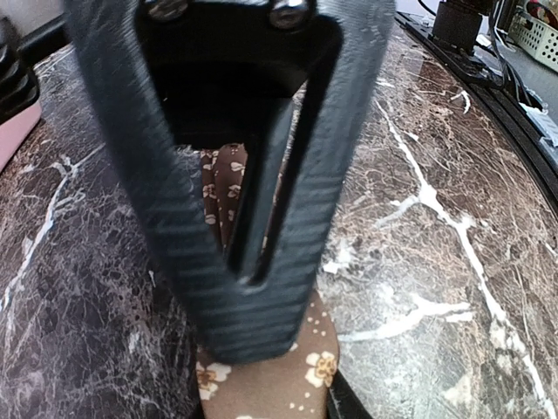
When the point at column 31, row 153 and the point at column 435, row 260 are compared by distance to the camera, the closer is the point at column 435, row 260.
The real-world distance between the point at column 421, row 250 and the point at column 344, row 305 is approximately 4.9 cm.
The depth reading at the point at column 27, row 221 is 13.7 cm.
